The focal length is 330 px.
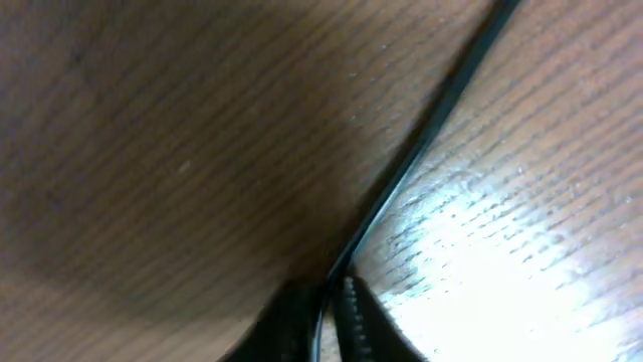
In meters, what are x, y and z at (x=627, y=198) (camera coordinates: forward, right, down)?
(0.087, 0.082, 0.005)

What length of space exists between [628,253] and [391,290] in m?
0.067

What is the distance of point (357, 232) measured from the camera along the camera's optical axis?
0.090 meters

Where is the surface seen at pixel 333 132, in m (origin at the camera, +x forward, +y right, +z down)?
(0.083, 0.002, -0.012)

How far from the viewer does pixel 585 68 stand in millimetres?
78

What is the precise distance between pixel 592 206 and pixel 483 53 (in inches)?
2.04

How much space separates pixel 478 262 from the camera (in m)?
0.093

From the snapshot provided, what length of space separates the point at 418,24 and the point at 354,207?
48mm

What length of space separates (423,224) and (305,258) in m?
0.034

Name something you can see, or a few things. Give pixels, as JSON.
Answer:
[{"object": "cable", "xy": [426, 137]}]

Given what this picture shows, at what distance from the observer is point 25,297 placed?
9.7 cm

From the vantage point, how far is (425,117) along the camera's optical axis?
0.082m

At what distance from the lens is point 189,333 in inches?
3.95

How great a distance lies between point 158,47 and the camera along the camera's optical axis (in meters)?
0.078

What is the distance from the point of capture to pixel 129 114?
82mm
